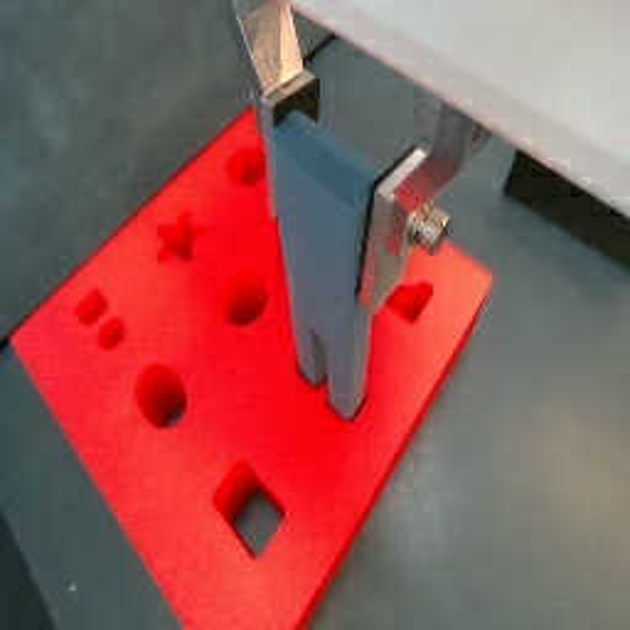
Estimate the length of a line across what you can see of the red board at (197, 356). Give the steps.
True span ≈ 23.5 cm
Edge pixels: (75, 276), (385, 480)
Span in the image = sqrt((385 - 75)^2 + (480 - 276)^2) = 371 px
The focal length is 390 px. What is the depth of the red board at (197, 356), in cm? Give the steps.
Depth = focal length * true span / span in the image = 390 * 23.5 / 371 = 24.7 cm
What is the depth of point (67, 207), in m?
0.328
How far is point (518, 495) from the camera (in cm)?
24.1
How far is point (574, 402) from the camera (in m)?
0.264
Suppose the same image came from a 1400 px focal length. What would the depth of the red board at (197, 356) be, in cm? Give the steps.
Depth = focal length * true span / span in the image = 1400 * 23.5 / 371 = 88.7 cm
